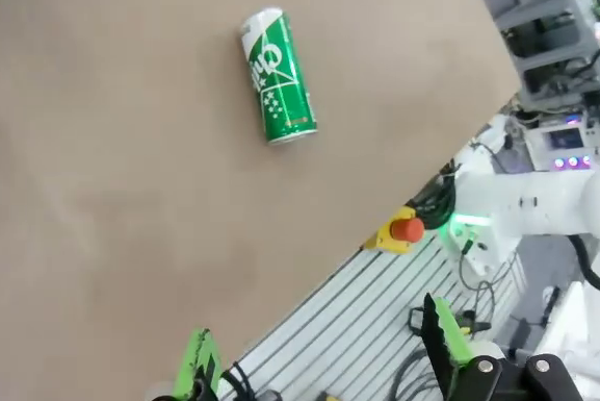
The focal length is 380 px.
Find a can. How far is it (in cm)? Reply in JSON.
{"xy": [278, 76], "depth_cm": 33.9}
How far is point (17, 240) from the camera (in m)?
0.28
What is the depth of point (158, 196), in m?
0.34
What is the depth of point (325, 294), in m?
0.59
